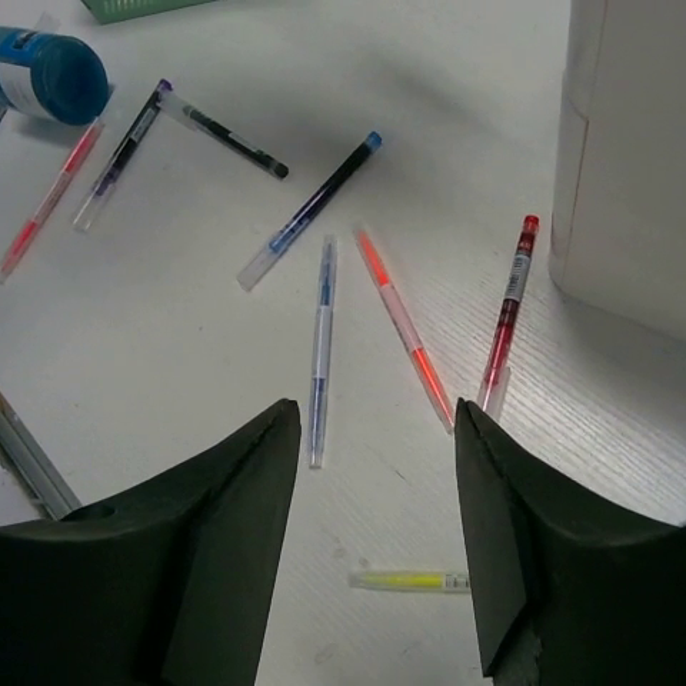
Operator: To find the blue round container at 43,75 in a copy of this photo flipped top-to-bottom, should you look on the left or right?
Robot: left
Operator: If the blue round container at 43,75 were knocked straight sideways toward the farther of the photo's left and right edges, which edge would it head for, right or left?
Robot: right
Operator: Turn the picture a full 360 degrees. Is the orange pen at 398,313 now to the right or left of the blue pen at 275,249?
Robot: right
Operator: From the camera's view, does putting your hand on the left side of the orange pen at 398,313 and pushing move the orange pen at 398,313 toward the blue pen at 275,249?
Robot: no
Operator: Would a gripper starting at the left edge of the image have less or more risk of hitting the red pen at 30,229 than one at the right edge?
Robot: more
